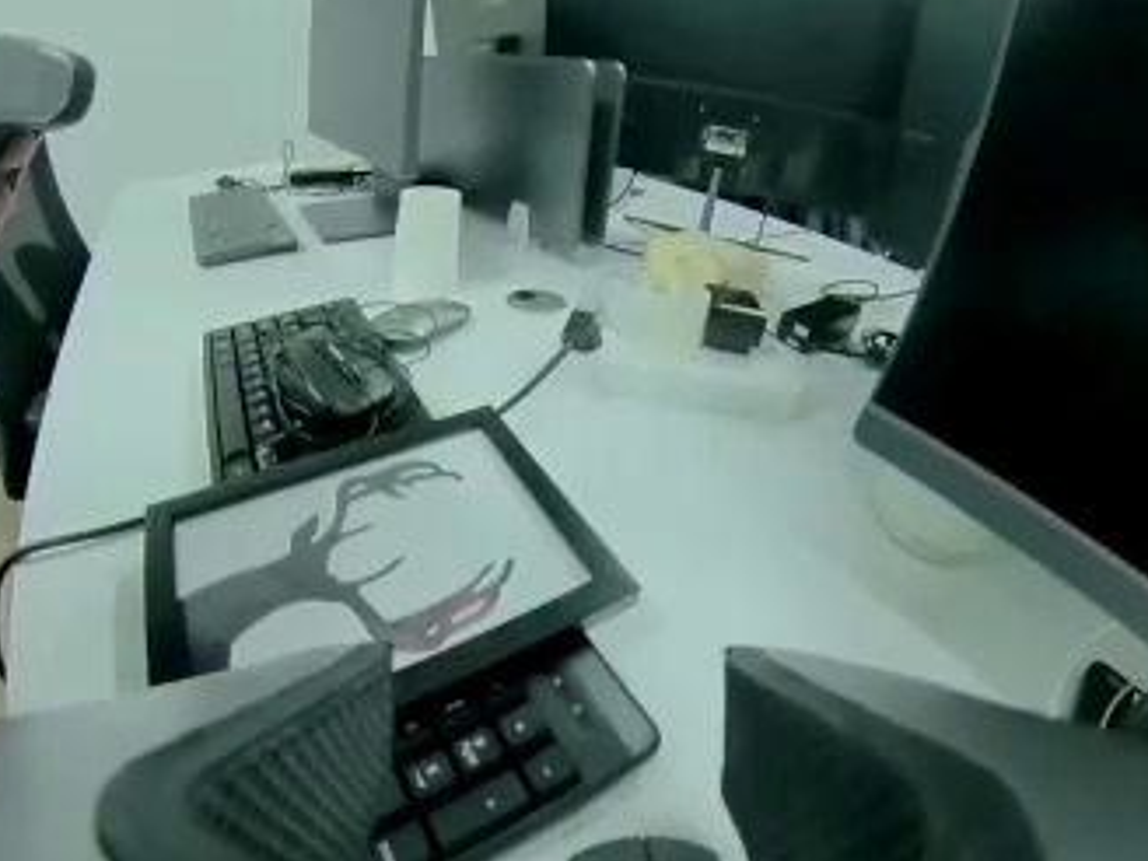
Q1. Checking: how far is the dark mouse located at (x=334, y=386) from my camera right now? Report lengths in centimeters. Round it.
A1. approx. 31 centimetres

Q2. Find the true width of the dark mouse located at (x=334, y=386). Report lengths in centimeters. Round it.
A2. approx. 6 centimetres

